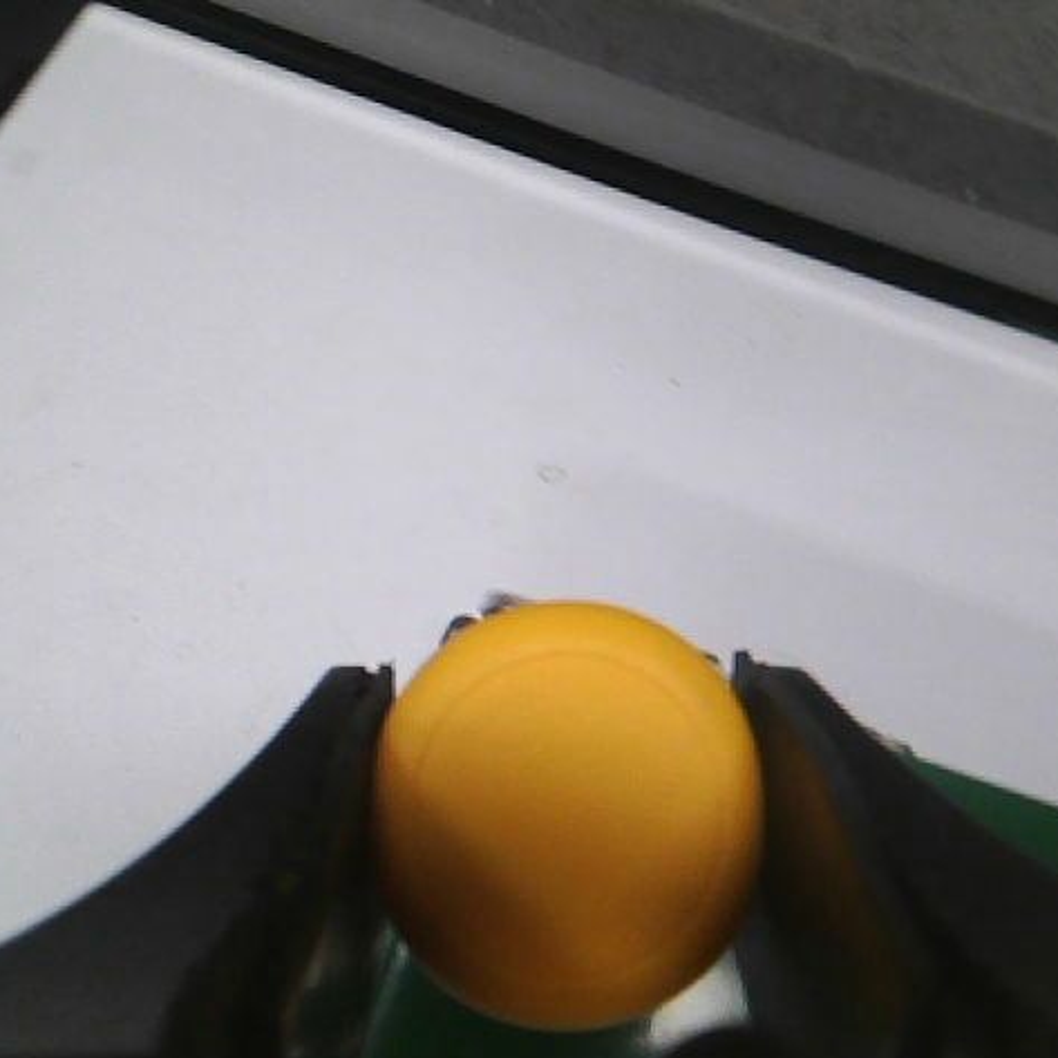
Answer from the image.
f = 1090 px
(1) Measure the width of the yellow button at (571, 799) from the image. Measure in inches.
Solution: It measures about 1.5 inches.
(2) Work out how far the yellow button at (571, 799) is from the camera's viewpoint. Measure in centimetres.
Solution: I'd say 10.3 centimetres.
